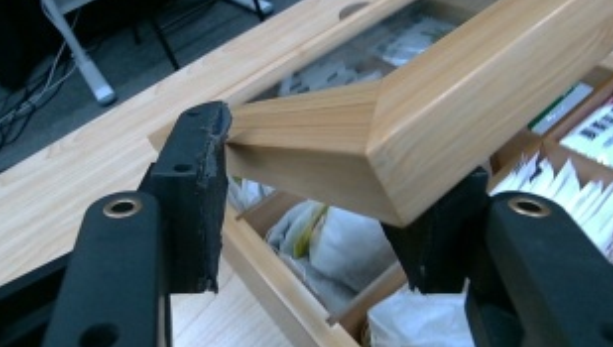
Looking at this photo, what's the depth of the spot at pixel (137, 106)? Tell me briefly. Close to 0.423 meters.
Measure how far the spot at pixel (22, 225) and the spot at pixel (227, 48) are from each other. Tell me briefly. Just about 0.268 meters.
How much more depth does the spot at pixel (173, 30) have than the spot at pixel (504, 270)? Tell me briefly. Roughly 1.868 meters farther from the camera.
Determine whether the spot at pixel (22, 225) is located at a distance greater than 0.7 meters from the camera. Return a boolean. false
